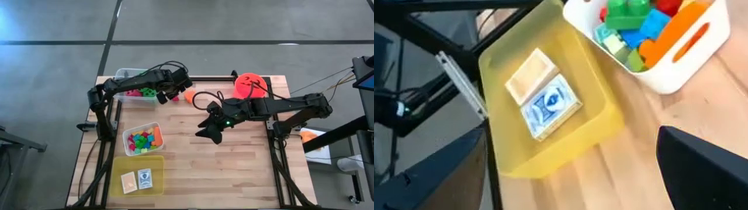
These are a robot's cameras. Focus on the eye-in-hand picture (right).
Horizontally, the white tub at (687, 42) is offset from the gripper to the right.
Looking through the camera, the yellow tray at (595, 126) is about 415 mm away.
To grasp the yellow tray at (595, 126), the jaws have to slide right.
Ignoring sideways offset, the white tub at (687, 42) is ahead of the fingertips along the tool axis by 264 mm.
